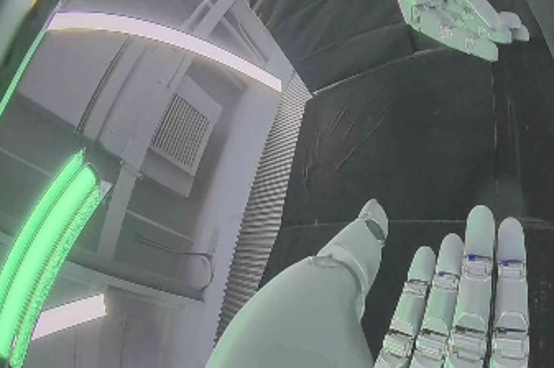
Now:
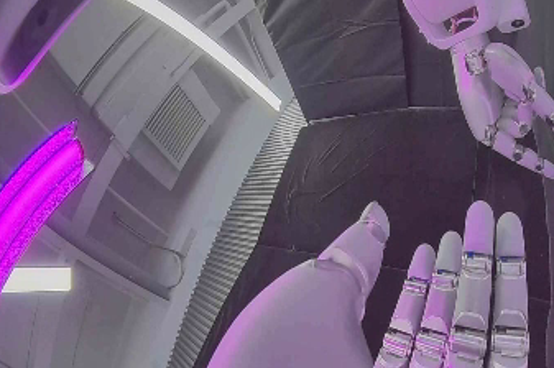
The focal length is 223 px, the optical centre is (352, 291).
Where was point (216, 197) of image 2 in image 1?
[233, 191]
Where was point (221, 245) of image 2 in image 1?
[246, 236]
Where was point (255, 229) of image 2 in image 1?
[277, 212]
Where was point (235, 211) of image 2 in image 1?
[255, 199]
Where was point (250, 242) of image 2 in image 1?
[274, 226]
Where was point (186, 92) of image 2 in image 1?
[186, 99]
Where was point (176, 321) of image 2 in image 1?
[213, 319]
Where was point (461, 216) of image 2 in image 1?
[485, 154]
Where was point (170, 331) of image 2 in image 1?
[208, 330]
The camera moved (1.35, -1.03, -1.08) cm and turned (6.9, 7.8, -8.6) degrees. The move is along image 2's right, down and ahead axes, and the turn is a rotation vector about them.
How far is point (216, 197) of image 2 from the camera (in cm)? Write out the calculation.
Match in image 1: (233, 191)
Lens distortion: too large to triangulate
Depth ≈ 167.7 cm
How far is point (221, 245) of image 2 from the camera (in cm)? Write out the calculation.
Match in image 1: (246, 236)
Lens distortion: too large to triangulate
Depth ≈ 137.4 cm
